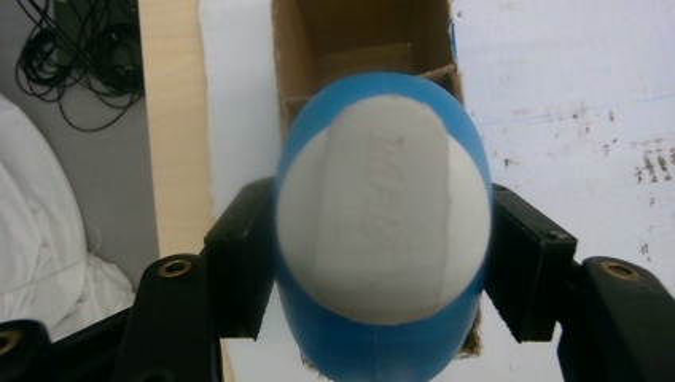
Measure how far the spot at x=67, y=134 and the spot at x=161, y=206 are from each other. Answer in m. Answer: Approx. 1.088 m.
Measure how far the spot at x=45, y=288 and the spot at x=113, y=276 are from each other. Answer in m. Answer: Approx. 0.203 m.
Measure how far the spot at x=287, y=109 and the spot at x=19, y=268 are from each other. Answer in m. Answer: Approx. 1.341 m.
Compute the depth of the spot at x=45, y=288 in camera coordinates. Answer in m. Answer: Approx. 1.086 m.
The spot at x=67, y=134 — depth in m? Answer: Approx. 1.187 m.
What's the distance from my viewpoint to the spot at x=113, y=276 in m? Answer: Approx. 1.116 m.
Estimate how far from the lens the spot at x=19, y=268 is. Answer in m. Answer: Approx. 1.075 m.
